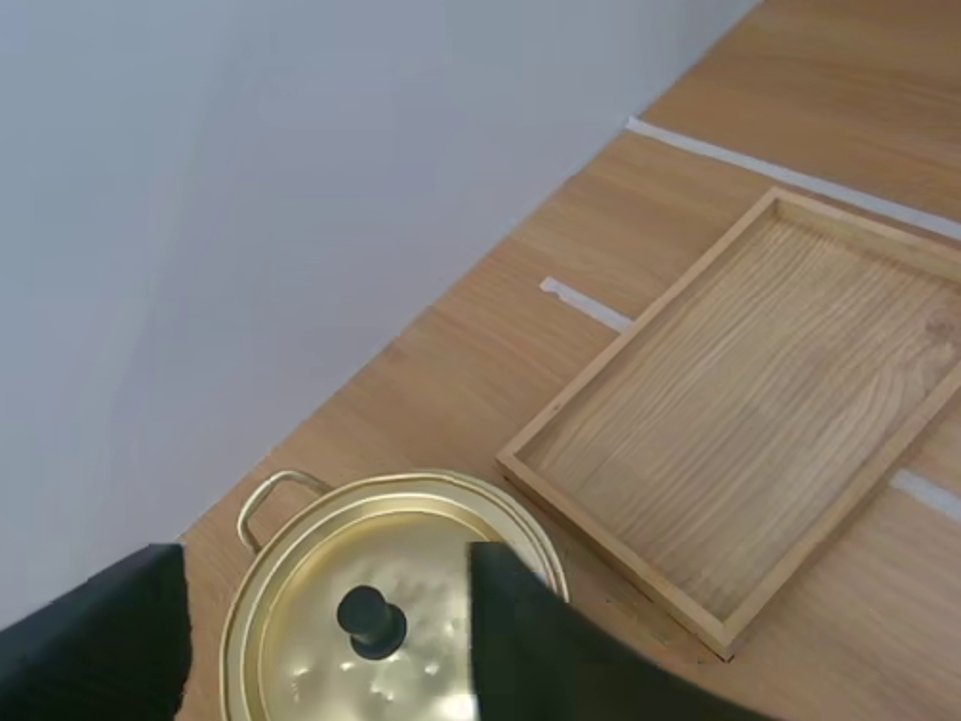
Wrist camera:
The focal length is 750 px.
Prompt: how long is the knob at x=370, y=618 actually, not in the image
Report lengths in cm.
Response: 3

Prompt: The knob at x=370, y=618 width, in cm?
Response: 2

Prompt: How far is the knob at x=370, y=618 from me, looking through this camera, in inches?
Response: 13

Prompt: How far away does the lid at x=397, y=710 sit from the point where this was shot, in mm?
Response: 323

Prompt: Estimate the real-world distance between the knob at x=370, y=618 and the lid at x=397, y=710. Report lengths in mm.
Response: 41

